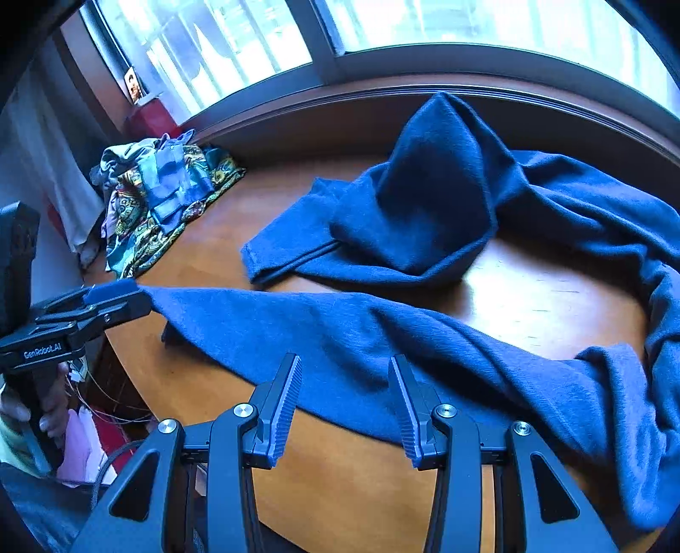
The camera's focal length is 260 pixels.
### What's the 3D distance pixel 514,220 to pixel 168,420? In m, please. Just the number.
0.272

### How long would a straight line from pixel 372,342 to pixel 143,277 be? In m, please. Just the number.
0.433

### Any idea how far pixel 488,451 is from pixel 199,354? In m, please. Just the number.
0.260

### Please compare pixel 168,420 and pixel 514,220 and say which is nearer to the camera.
pixel 168,420

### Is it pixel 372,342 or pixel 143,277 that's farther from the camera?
pixel 143,277

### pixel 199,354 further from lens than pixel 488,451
Yes.

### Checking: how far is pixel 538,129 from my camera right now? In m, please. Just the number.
0.185

